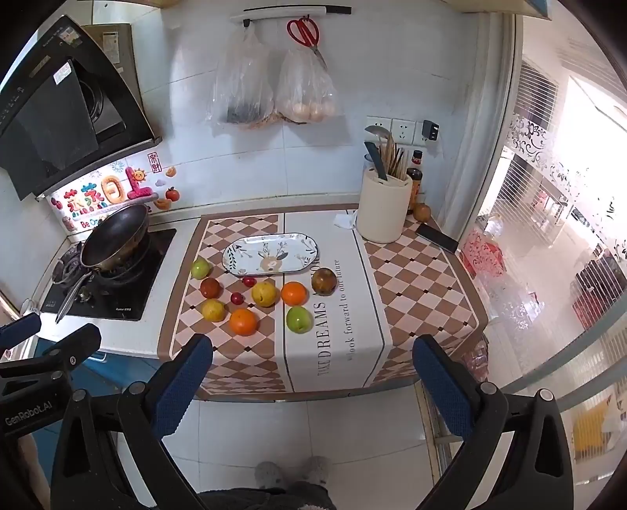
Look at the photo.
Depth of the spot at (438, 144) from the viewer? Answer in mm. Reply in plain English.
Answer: The estimated depth of the spot at (438, 144) from the camera is 720 millimetres.
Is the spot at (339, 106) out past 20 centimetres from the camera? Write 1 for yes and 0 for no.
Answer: 1
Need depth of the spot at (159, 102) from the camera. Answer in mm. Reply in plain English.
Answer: Along the camera's viewing axis, the spot at (159, 102) is 522 millimetres out.
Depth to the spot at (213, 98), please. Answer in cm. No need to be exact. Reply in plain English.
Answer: The depth of the spot at (213, 98) is 47 centimetres.
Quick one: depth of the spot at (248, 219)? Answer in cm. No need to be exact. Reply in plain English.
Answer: In this image, the depth of the spot at (248, 219) is roughly 84 centimetres.
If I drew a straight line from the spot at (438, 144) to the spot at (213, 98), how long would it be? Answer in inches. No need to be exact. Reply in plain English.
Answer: The spot at (438, 144) and the spot at (213, 98) are 30 inches apart.
